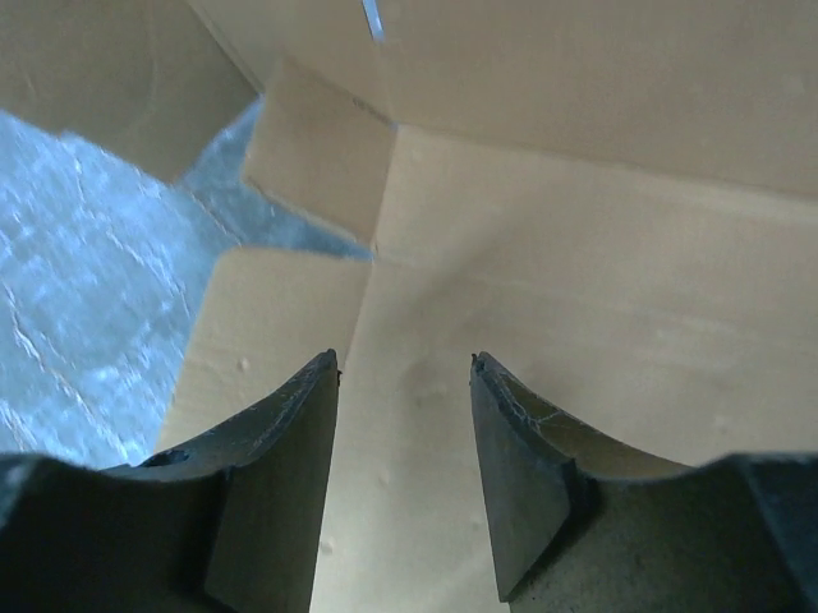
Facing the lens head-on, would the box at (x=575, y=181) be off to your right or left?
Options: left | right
left
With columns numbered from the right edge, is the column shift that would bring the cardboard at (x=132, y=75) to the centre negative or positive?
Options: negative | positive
negative
